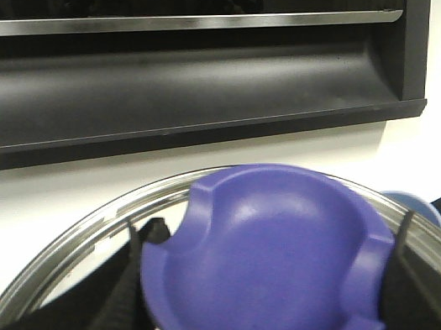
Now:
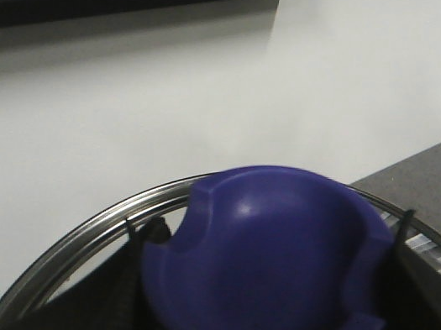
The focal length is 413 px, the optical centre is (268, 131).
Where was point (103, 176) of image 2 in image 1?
hidden
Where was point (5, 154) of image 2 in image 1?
hidden
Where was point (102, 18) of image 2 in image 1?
[258, 135]
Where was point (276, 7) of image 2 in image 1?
[384, 127]
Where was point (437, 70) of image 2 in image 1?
out of view
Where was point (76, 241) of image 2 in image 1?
moved
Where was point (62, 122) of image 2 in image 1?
hidden
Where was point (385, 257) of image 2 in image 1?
on the gripper
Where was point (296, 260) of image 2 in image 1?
moved
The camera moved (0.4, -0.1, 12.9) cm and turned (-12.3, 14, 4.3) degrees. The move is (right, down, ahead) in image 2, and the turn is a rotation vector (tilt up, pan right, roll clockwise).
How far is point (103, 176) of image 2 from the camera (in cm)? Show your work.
Same point in image 1: hidden, so can't triangulate
Estimated depth ≈ 41.5 cm
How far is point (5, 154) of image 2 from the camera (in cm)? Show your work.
Same point in image 1: hidden, so can't triangulate
Estimated depth ≈ 36.0 cm
